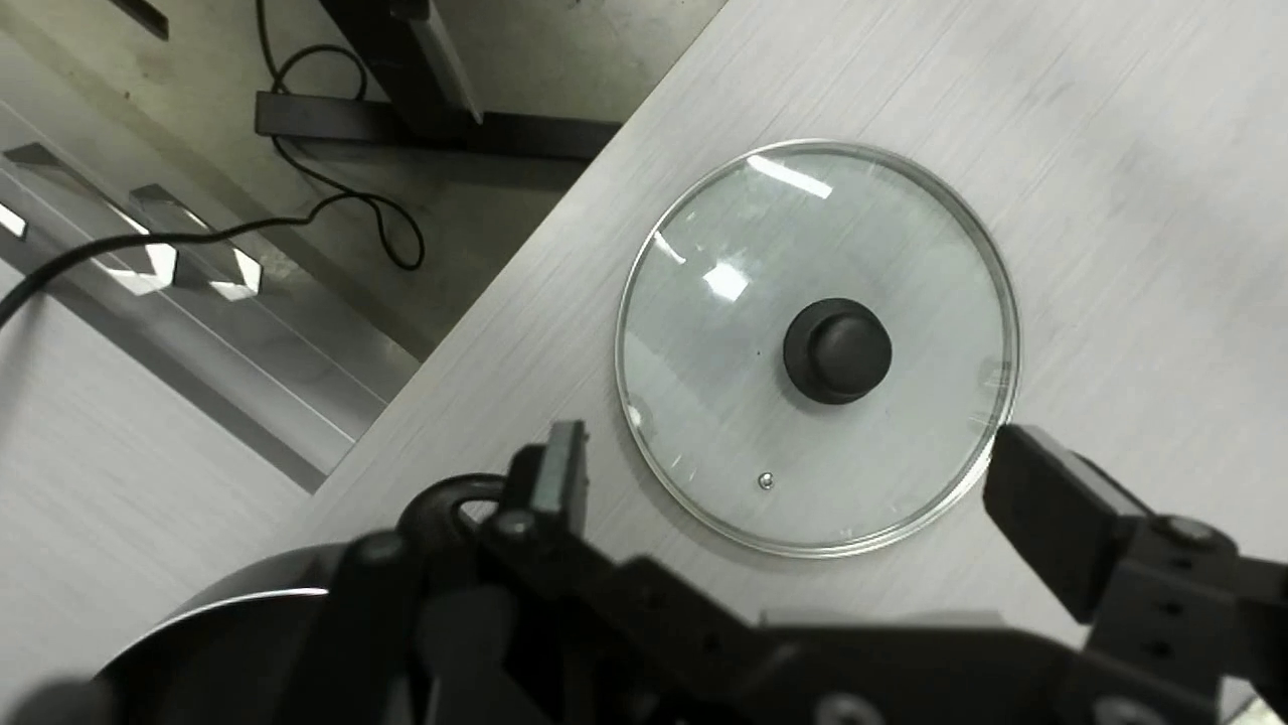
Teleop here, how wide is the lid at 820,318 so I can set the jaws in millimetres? It's about 248 mm across.
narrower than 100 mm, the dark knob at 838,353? Yes
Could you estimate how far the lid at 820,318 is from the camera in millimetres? It's roughly 422 mm from the lens.
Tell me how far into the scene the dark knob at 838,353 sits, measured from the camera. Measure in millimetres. Around 411 mm.
